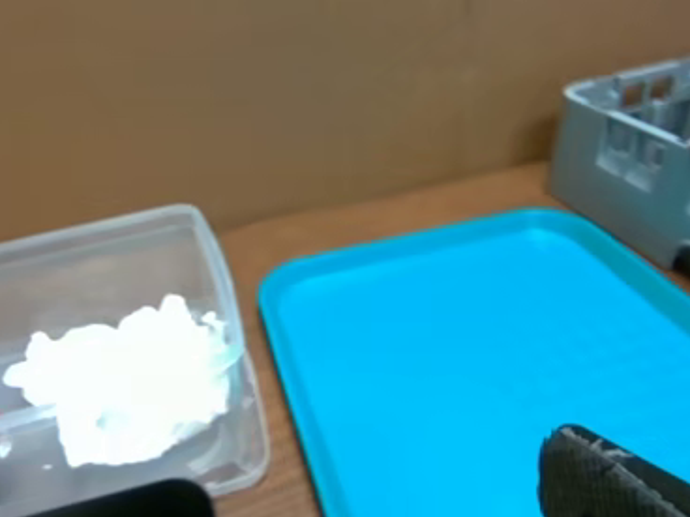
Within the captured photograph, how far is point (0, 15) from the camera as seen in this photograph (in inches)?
18.09

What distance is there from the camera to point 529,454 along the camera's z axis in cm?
39.2

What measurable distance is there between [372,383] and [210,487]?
136 mm

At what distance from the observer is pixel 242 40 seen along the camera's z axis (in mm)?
536

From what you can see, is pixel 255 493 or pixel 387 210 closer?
pixel 255 493

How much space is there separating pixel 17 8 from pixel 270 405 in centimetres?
38.0

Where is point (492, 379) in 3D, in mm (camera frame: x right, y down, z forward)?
(99, 83, 443)

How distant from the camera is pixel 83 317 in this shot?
47.8 centimetres

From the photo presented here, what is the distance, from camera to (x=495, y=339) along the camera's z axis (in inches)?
18.71

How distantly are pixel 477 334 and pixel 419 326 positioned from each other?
1.69 inches

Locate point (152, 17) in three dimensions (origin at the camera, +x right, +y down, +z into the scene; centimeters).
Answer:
(-16.6, -20.9, 50.0)

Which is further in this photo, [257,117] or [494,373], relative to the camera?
[257,117]

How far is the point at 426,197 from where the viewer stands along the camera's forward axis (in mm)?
658

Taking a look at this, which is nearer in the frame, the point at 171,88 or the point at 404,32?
the point at 171,88

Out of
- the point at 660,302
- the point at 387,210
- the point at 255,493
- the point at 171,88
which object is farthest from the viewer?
the point at 387,210

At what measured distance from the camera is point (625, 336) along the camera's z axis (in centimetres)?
47.4

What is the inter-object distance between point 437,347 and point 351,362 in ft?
0.213

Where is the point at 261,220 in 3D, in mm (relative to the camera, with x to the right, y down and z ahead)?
(-90, -41, 644)

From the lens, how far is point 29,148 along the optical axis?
0.526 m

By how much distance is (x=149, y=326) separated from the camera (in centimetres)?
45.2

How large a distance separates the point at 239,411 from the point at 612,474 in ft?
1.098

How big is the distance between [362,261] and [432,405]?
0.169 m

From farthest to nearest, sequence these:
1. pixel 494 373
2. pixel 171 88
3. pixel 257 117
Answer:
pixel 257 117, pixel 171 88, pixel 494 373
